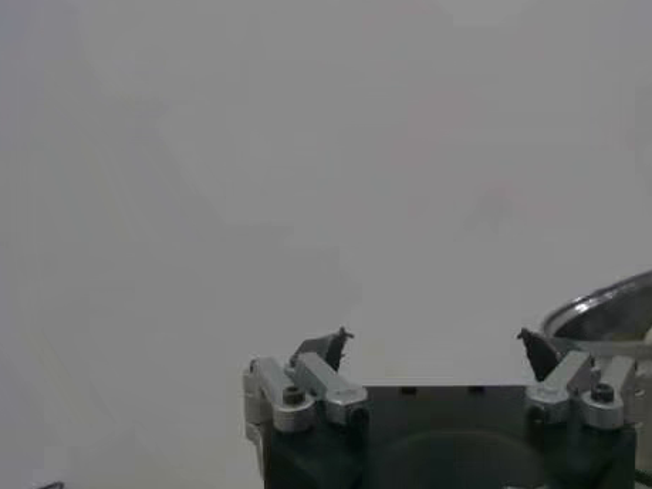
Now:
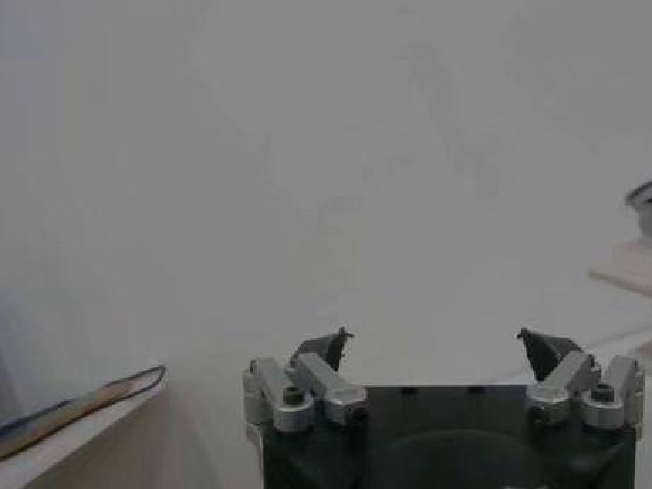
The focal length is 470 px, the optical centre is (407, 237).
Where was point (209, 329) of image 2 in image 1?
[118, 439]
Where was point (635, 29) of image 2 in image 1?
[558, 153]
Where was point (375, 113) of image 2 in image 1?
[315, 217]
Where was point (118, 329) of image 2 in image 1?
[8, 440]
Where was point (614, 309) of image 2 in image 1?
hidden
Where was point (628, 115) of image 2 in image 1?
[554, 229]
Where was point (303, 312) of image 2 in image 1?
[226, 419]
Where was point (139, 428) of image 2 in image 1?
out of view
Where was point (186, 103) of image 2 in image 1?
[123, 198]
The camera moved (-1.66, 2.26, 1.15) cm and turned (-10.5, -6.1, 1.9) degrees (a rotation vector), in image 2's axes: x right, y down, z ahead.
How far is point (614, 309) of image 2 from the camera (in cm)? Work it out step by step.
In image 1: hidden, so can't triangulate
Depth ≈ 63.8 cm
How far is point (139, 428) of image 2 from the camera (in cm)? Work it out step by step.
In image 1: out of view, so can't triangulate
Depth ≈ 56.9 cm
